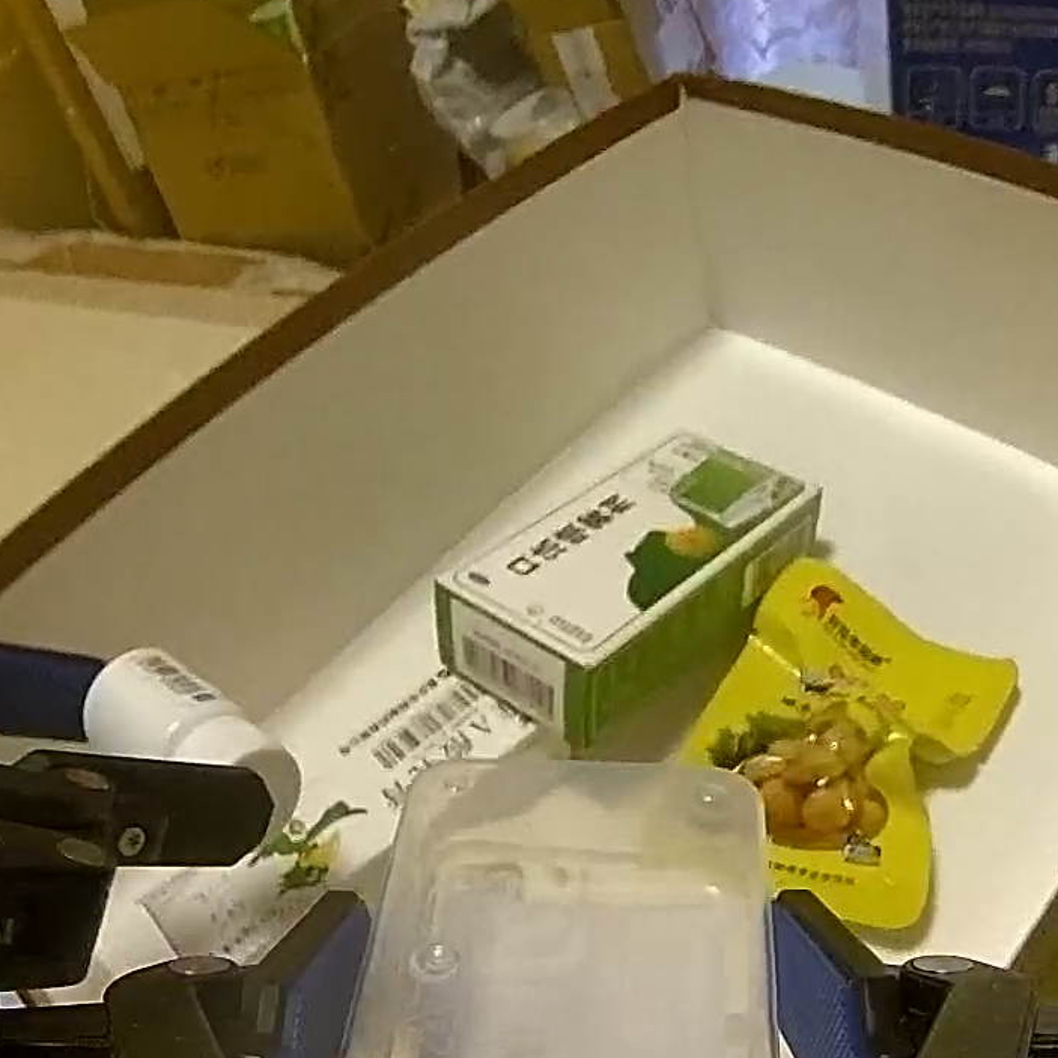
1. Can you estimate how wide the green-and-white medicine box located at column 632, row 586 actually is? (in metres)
Around 0.06 metres
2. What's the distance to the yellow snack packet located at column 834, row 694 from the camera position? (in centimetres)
Around 29 centimetres
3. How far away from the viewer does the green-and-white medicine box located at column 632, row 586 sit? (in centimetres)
Around 29 centimetres
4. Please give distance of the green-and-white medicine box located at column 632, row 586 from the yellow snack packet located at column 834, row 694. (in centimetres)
Around 6 centimetres
